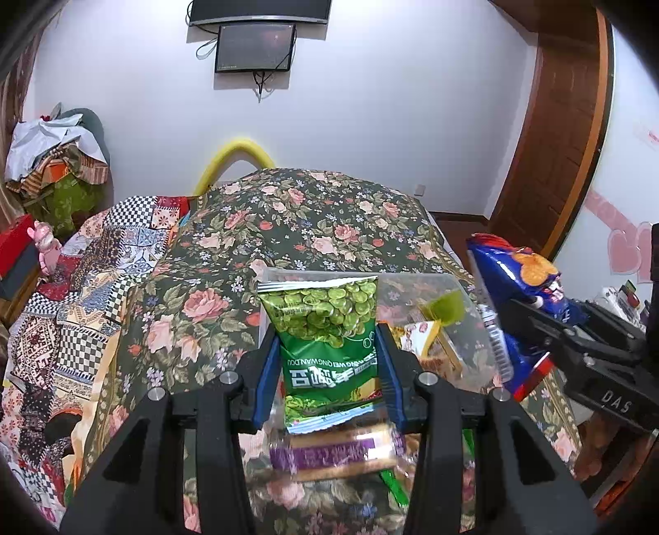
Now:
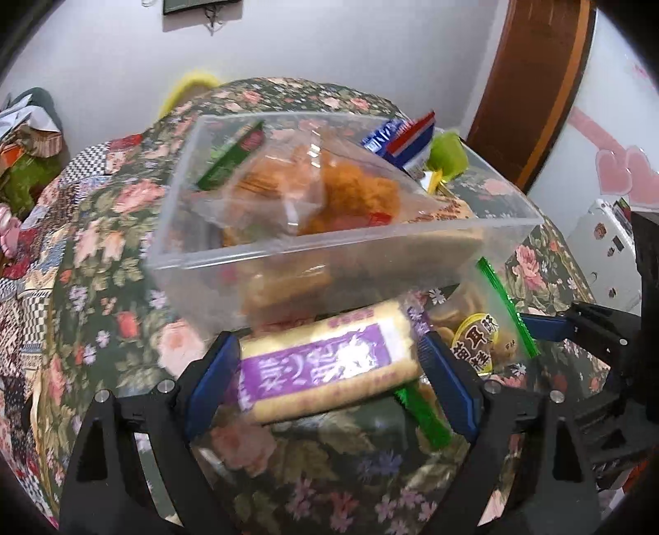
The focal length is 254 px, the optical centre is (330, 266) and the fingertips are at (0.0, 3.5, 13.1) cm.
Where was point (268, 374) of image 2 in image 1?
[308, 457]
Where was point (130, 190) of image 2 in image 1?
[197, 296]
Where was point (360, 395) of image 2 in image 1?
[357, 472]
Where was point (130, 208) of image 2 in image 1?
[200, 316]
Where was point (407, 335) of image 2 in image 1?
[389, 444]
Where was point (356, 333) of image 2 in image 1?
[360, 441]
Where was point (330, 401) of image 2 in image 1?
[340, 474]
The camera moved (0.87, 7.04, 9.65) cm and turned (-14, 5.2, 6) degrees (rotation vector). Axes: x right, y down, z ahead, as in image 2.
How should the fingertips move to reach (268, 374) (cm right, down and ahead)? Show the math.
Same point in image 1: (308, 457)
Lens distortion: too large to triangulate
Depth by eye: about 11.2 cm
Right of the camera: about -3.0 cm
Down from the camera: about 5.2 cm
Offset = (right, down, depth) - fingertips = (-3.0, 5.2, 11.2) - (0.0, 3.5, 13.1) = (-3.0, 1.7, -1.9) cm
Between the fingers? maybe
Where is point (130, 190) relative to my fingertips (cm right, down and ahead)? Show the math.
Same point in image 1: (197, 296)
Lens distortion: too large to triangulate
Depth by eye: about 20.4 cm
Right of the camera: about -21.9 cm
Down from the camera: about -8.3 cm
Offset = (right, down, depth) - fingertips = (-21.9, -8.3, 20.4) - (0.0, 3.5, 13.1) = (-21.9, -11.8, 7.3) cm
Between the fingers? no
